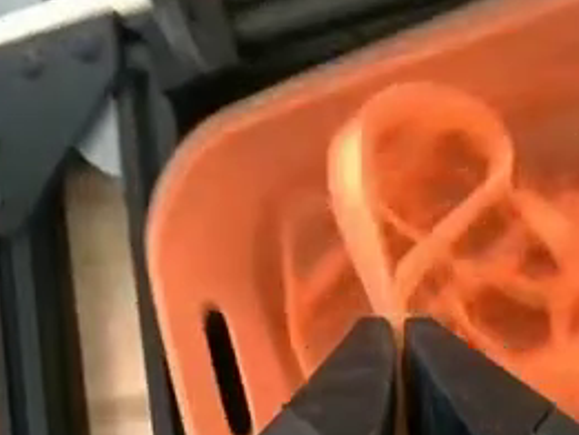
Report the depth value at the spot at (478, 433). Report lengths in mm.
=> That's 68 millimeters.
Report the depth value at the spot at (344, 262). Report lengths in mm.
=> That's 180 millimeters.
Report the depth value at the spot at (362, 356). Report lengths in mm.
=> That's 89 millimeters.
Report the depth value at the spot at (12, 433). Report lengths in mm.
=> That's 220 millimeters.
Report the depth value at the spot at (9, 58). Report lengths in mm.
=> That's 232 millimeters.
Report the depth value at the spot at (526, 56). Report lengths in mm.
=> That's 158 millimeters.
